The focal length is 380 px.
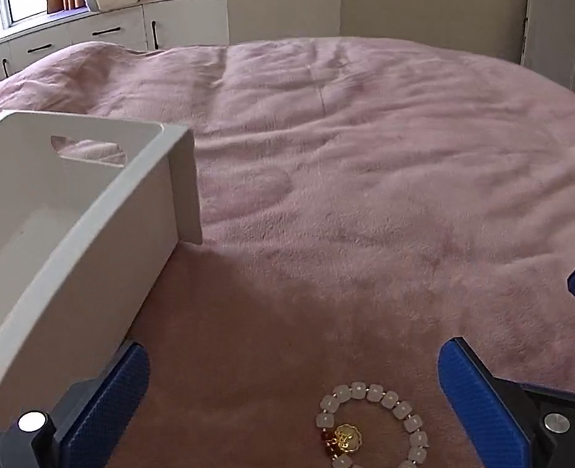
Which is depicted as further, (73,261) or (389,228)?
(389,228)

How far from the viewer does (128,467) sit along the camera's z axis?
0.163 m

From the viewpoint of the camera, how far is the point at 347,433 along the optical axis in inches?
7.39

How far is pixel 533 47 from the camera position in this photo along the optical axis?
1241 mm

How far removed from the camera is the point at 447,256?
28.3 centimetres

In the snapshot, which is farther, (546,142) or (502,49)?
(502,49)

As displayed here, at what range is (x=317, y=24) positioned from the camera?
1144 mm

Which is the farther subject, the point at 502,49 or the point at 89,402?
the point at 502,49

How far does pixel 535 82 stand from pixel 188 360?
0.766 m

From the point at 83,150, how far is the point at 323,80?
1.174ft

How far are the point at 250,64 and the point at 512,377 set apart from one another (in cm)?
59.2

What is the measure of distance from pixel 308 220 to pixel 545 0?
1.661 metres

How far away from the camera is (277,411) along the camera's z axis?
0.641ft

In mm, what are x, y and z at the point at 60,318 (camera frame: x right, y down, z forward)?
(-100, 37, 143)

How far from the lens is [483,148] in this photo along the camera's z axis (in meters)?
0.398

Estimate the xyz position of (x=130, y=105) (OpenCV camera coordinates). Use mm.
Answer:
(-206, -169, 449)

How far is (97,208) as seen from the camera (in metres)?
0.163
